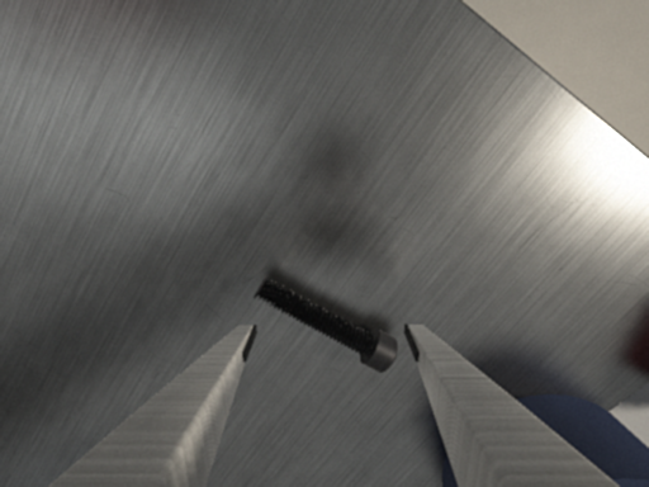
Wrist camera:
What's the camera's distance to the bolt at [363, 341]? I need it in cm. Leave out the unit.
15.5
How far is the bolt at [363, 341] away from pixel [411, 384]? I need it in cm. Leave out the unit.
4.7
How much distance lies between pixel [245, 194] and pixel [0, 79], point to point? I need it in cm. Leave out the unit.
11.6
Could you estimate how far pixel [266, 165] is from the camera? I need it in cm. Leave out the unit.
14.9
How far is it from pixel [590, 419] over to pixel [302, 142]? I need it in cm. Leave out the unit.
19.4
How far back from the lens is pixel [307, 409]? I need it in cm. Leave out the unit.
18.2
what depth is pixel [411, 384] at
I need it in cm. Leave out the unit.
17.7
